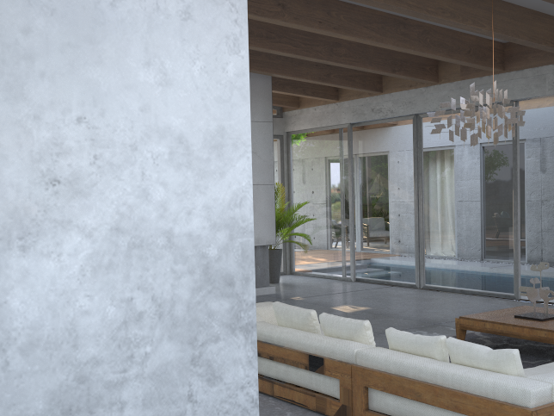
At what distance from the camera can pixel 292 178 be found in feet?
48.0

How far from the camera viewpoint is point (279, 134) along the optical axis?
14.6m

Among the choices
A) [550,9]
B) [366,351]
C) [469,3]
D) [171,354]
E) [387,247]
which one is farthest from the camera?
[387,247]

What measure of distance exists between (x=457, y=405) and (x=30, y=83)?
3482 mm

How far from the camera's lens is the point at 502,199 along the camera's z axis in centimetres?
1086

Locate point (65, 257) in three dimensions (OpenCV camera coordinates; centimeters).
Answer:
(-44, 10, 158)

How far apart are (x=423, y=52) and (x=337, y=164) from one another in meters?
4.13

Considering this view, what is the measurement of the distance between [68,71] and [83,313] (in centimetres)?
51

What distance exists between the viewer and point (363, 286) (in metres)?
12.6

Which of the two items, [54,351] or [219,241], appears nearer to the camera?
[54,351]

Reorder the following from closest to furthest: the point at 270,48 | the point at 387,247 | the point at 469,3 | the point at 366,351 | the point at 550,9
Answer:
the point at 366,351 < the point at 469,3 < the point at 550,9 < the point at 270,48 < the point at 387,247

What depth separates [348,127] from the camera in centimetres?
1328

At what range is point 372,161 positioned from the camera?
42.5 feet

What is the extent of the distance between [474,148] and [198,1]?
995cm

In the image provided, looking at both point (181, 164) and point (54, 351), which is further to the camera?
point (181, 164)

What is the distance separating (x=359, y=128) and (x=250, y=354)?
38.0 feet

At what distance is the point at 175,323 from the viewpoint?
1733 mm

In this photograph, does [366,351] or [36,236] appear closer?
[36,236]

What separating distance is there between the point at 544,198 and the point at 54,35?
1465cm

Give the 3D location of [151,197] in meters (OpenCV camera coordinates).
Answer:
(-0.28, -0.02, 1.70)

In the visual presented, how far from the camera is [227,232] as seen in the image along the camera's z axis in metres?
1.82

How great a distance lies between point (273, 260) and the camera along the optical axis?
43.5ft

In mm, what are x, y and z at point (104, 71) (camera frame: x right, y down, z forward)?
(-370, -292, 1632)
